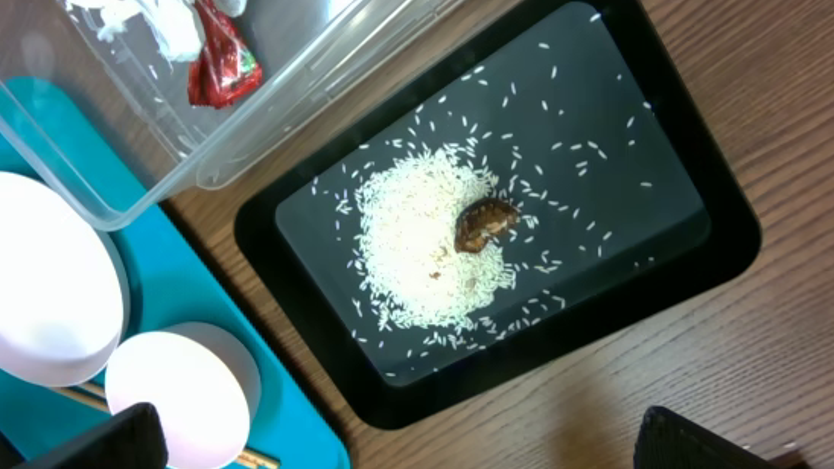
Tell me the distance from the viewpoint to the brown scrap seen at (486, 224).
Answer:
30.3 cm
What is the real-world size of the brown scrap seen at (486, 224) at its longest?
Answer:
4.0 cm
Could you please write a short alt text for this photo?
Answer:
A tabletop scene seen from above, showing food scraps and tableware during a tidy-up.
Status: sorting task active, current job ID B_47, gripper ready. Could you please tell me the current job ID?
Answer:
B_47
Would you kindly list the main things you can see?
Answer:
I can see a black tray with white grains and a brown piece on it, a clear plastic container holding a red wrapper and crumpled white material, a blue tray, round white dishes, wooden sticks and a wooden surface.
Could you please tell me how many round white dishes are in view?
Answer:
There are two round white dishes in view.
